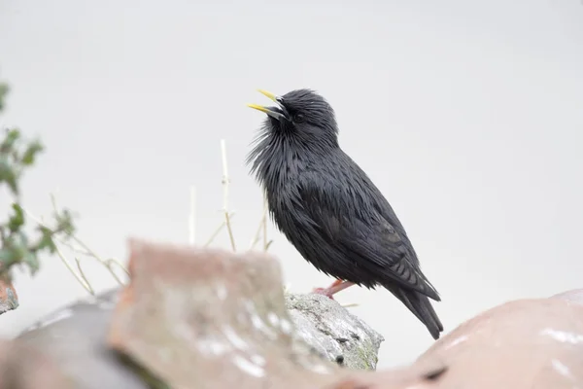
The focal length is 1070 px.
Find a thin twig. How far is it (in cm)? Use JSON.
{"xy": [226, 194], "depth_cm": 71.4}
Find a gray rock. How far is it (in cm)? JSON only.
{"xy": [334, 331], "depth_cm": 64.7}
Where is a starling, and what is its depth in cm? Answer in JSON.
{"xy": [334, 204], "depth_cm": 73.6}
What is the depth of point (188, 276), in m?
0.420
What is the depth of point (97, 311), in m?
0.425
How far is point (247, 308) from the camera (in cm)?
43.4
